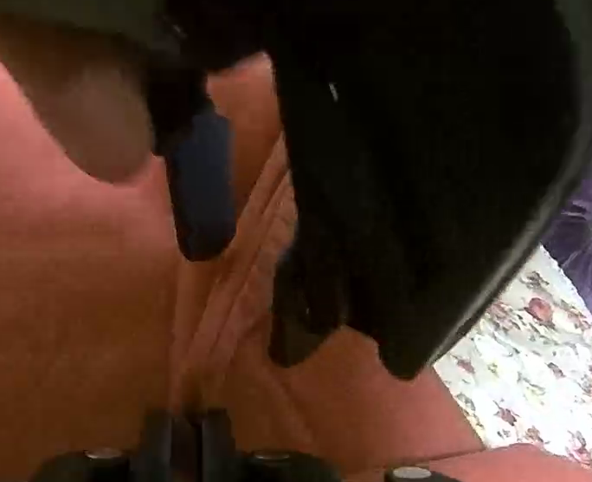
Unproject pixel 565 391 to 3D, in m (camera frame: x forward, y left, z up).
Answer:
(0.342, -0.157, -0.082)

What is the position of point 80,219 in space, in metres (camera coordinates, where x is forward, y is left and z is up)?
(0.218, 0.075, 0.008)

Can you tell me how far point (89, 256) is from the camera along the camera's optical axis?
0.207 meters

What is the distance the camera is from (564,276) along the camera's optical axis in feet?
1.532

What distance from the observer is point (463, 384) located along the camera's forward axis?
288 mm

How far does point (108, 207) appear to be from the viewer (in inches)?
9.01

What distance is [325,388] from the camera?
0.198 m

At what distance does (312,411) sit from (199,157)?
0.084 meters

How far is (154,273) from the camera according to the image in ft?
0.705

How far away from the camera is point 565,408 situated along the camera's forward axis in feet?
1.072

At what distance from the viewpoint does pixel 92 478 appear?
0.086 meters

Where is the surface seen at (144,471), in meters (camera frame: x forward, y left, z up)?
(0.093, 0.023, -0.036)

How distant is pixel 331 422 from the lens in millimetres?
193
